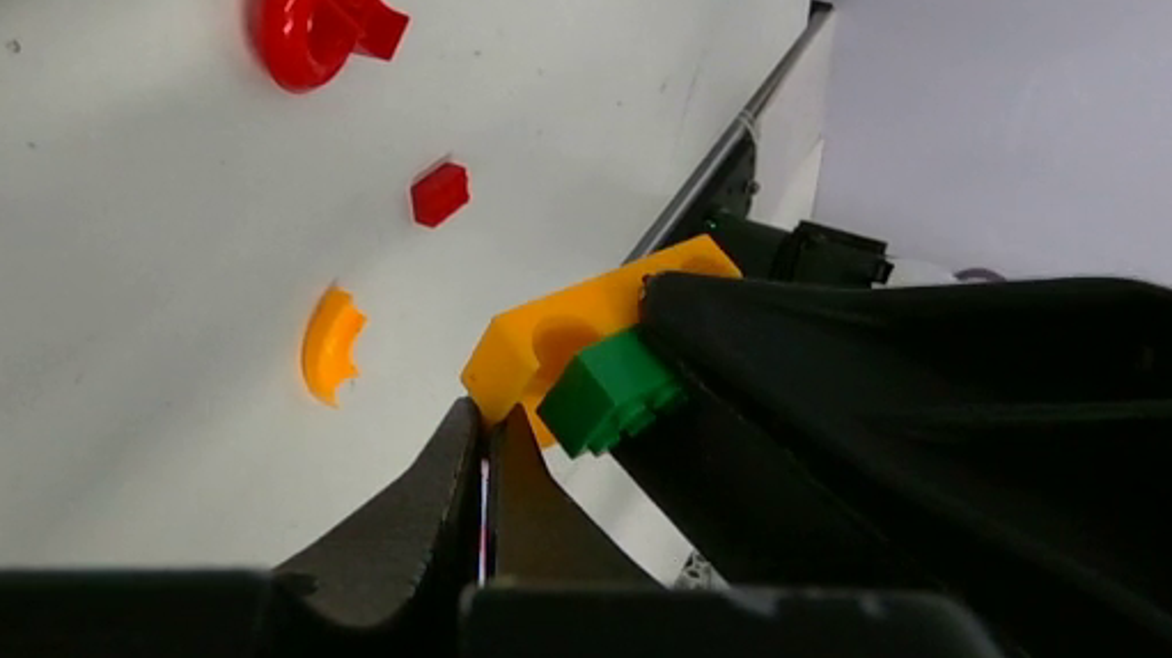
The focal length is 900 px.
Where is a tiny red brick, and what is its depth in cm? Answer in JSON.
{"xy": [439, 191], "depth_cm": 34.4}
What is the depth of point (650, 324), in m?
0.128
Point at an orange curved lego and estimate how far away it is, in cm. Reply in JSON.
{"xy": [336, 326], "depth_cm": 31.6}
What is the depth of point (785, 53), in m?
0.713
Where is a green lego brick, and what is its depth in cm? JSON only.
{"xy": [615, 386], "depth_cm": 12.2}
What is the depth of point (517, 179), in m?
0.407
